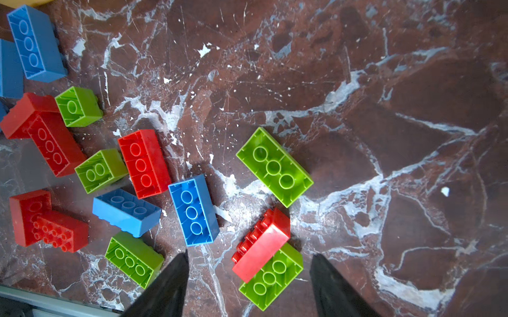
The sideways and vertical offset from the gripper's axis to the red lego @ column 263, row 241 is 0.6 inches right and 1.7 inches down.
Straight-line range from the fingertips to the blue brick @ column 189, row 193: 4.4 inches.
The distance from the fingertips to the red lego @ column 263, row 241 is 2.7 inches.
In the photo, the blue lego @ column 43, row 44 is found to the left of the gripper.
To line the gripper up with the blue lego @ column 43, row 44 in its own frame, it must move 4.2 inches up.
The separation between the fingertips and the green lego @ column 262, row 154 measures 3.5 inches.
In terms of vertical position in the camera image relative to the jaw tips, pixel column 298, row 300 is further down.
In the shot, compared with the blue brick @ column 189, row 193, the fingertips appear lower.
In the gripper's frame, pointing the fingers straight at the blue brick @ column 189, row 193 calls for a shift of 2.3 inches left and 1.0 inches down.
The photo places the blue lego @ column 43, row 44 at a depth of 7.7 inches.
